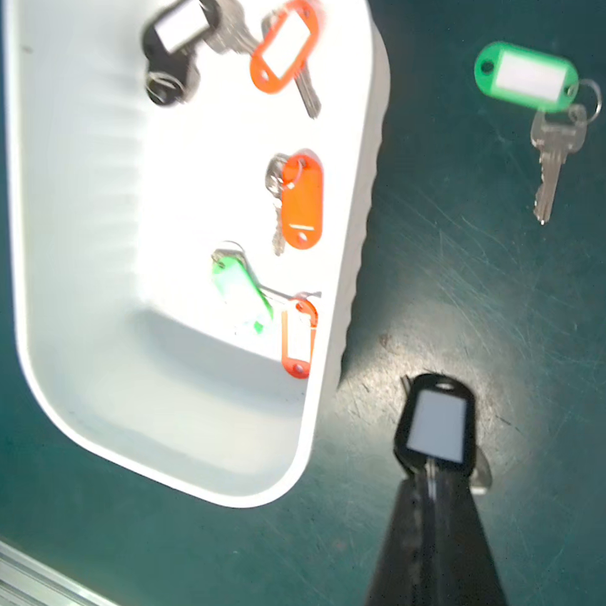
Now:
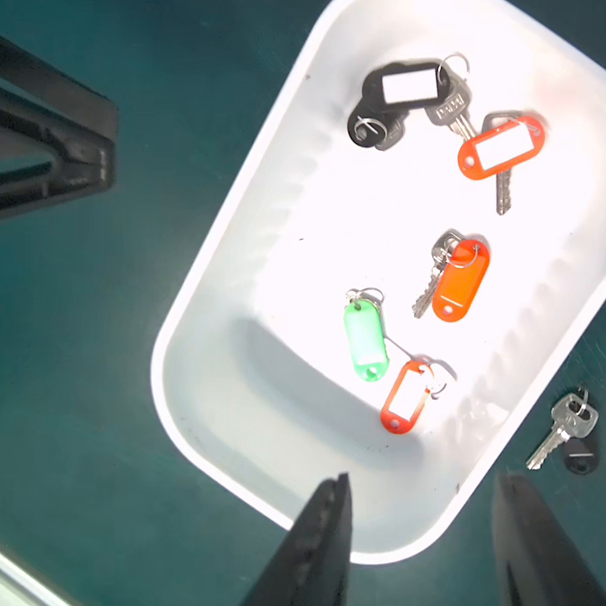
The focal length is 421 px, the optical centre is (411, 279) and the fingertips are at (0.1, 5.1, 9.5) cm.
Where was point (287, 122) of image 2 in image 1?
[33, 103]
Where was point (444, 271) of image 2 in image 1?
[282, 199]
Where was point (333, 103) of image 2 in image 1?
[111, 73]
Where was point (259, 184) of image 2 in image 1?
[42, 174]
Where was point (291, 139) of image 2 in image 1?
[65, 121]
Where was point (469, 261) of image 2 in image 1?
[297, 179]
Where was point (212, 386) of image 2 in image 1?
[112, 379]
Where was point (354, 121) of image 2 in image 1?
[149, 84]
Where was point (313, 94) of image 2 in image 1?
[63, 69]
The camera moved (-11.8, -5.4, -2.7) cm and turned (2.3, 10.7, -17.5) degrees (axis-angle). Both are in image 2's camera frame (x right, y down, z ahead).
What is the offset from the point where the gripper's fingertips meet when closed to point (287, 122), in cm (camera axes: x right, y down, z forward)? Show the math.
Match in image 1: (33, 103)
Lens distortion: small
With the camera's turn undone = (33, 103) rotated by (-2.3, -10.7, 17.5) degrees = (-37, -47)
Parallax in x = -37 − 287 = -324 px
Pixels from centre = -37 − 411 = -448 px
Depth = (focal length × move right − pixels from centre × move ahead) ÷ parallax = (421 × (-11.8) − (-448) × (-2.7)) ÷ (-324) = (-4967.8 − 1209.6) ÷ (-324) = -6177.4 ÷ (-324) = 19.1 cm
Right of the camera ≈ -5.6 cm
Down from the camera ≈ -6.7 cm
From the fingertips = (right, down, depth) − fingertips = (-5.6, -6.7, 19.1) − (0.1, 5.1, 9.5) = (-5.7, -11.8, 9.6) cm
Is that point where the fingertips would close? no
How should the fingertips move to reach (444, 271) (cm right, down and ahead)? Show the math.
Match in image 1: (282, 199)
Lens distortion: small
With the camera's turn undone = (282, 199) rotated by (-2.3, -10.7, 17.5) degrees = (223, 161)
Parallax in x = 223 − 444 = -221 px
Pixels from centre = 223 − 411 = -188 px
Depth = (focal length × move right − pixels from centre × move ahead) ÷ parallax = (421 × (-11.8) − (-188) × (-2.7)) ÷ (-221) = (-4967.8 − 507.6) ÷ (-221) = -5475.4 ÷ (-221) = 24.8 cm
Right of the camera = (x − centre x) × depth ÷ focal length = (444 − 411) × 24.8 ÷ 421 = 1.9 cm
Down from the camera = (y − centre y) × depth ÷ focal length = (271 − 279) × 24.8 ÷ 421 = -0.5 cm
From the fingertips = (right, down, depth) − fingertips = (1.9, -0.5, 24.8) − (0.1, 5.1, 9.5) = (1.8, -5.6, 15.3) cm
Is that point where the fingertips would close? no
